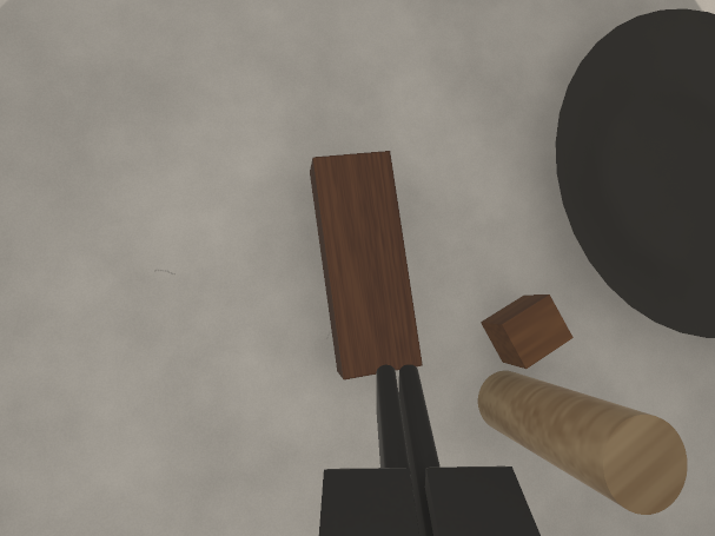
Report the point-to-point distance between the cylinder at (590, 439) and the block at (364, 263). [m] Answer in JSON.
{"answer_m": 0.107}
Guess how far the block at (364, 263) is from the lens. [m] Answer in JSON.
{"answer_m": 0.189}
Looking at this photo, would you say the cylinder at (590, 439) is nearer to the camera than the plate at (654, 166)? Answer in JSON.
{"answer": true}
How far apart, point to point, are the plate at (654, 166) and the spot at pixel (555, 268) in m? Answer in JSON.
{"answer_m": 0.088}
What's the range from the camera to the spot at pixel (586, 382) in m? Answer in JSON.
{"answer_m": 0.231}
